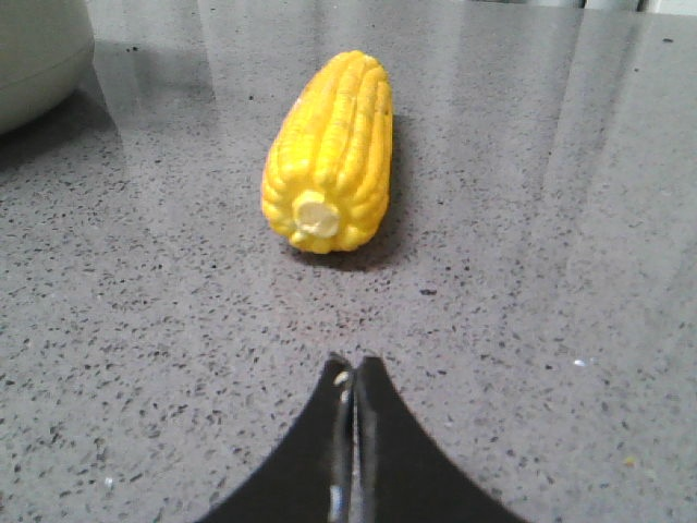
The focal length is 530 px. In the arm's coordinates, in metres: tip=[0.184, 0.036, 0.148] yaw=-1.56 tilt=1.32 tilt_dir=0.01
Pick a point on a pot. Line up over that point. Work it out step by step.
Pot: pixel (38, 49)
Spot straight below the gripper: (355, 498)
Offset right in the picture: about -0.159 m
Offset up in the picture: about 0.213 m
Picture right, in the arm's axes = (cos(yaw), sin(yaw)) = (cos(-1.56), sin(-1.56)) = (0.011, -1.000)
Picture up, in the arm's axes = (-sin(yaw), cos(yaw)) = (1.000, 0.011)
Move = offset right * picture right + offset up * picture up = -0.159 * (0.011, -1.000) + 0.213 * (1.000, 0.011) = (0.211, 0.161) m
Goal = tip + move = (0.184, 0.036) + (0.211, 0.161) = (0.395, 0.197) m
Distance to move = sqrt(0.211^2 + 0.161^2) = 0.265 m
Lined up before the move (within 0.02 m)? 0.265 >= 0.02, so no
